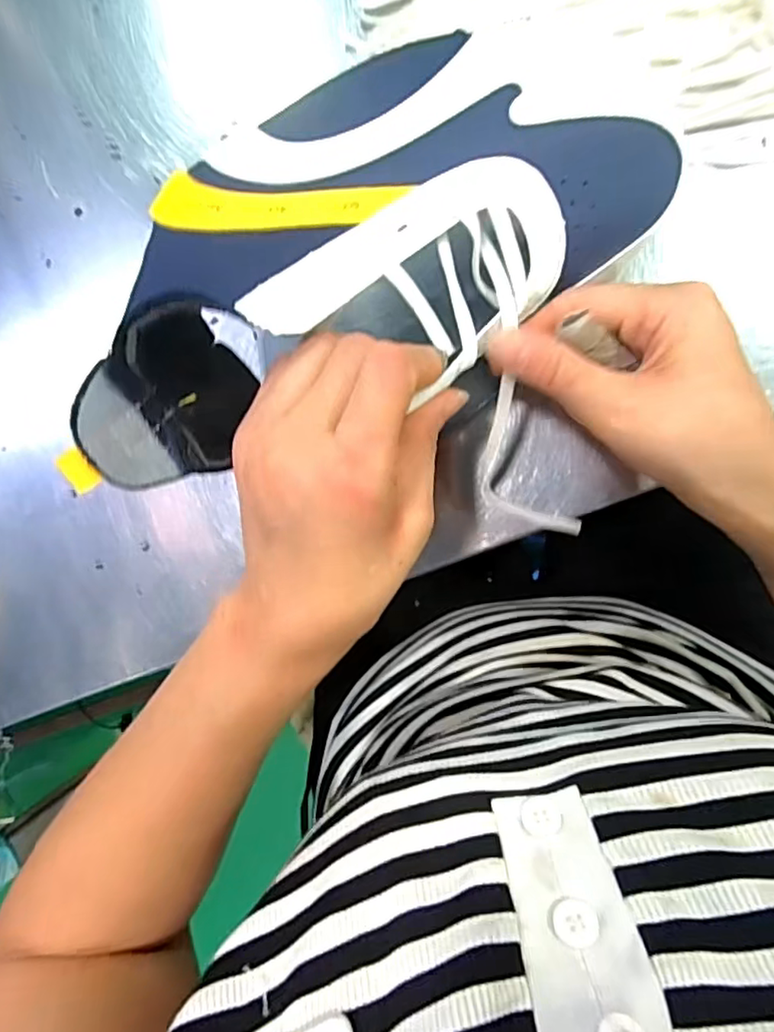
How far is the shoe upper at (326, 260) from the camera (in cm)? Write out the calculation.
Endpoints: (94, 468), (669, 130)
Real size ≈ 26.4 cm
Apparent size = √((669 − 94)² + (468 − 130)²) = 667 px
Focal length ≈ 600 px
Depth = focal length × real size / apparent size = 600 × 26.4 / 667 = 23.7 cm
